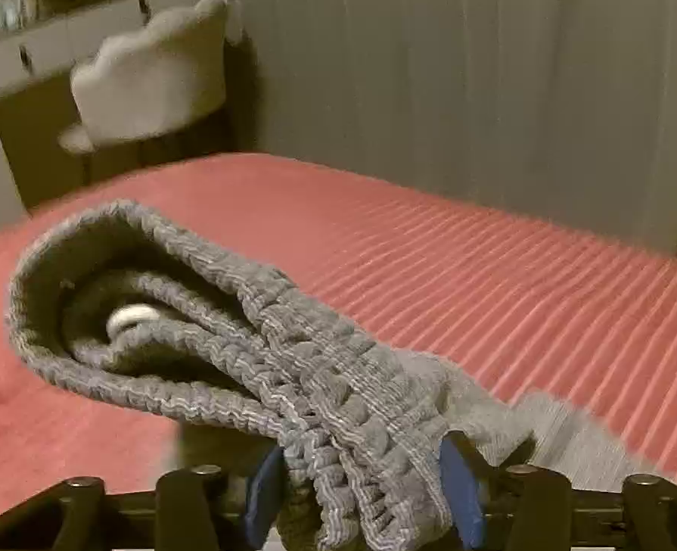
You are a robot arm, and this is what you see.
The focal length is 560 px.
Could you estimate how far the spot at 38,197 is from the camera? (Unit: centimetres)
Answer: 146.5 cm, roughly.
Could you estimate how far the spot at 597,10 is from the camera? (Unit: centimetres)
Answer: 79.7 cm, roughly.
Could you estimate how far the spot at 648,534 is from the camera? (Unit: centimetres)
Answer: 6.4 cm, roughly.
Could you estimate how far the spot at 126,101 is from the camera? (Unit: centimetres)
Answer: 129.9 cm, roughly.
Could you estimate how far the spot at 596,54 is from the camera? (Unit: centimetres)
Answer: 83.8 cm, roughly.
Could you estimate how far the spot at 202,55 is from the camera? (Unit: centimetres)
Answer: 130.4 cm, roughly.
